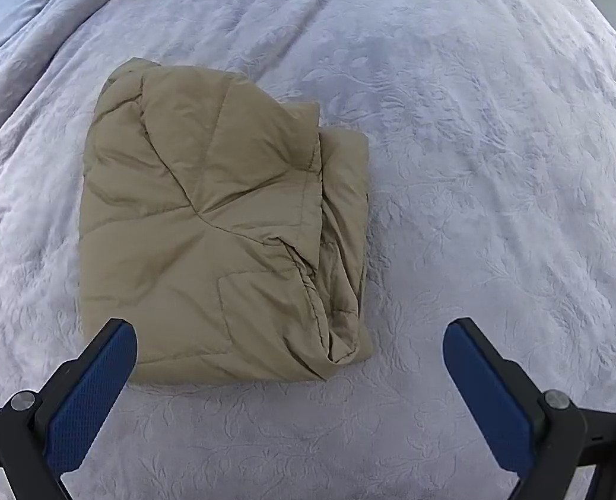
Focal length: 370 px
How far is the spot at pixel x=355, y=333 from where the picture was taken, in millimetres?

294mm

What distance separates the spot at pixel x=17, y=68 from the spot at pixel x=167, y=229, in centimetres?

59.4cm

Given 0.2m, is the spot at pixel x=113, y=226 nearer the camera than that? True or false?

false

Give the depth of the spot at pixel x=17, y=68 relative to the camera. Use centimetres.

48.1cm

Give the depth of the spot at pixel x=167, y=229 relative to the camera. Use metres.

0.284m

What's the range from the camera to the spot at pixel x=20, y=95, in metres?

0.504m

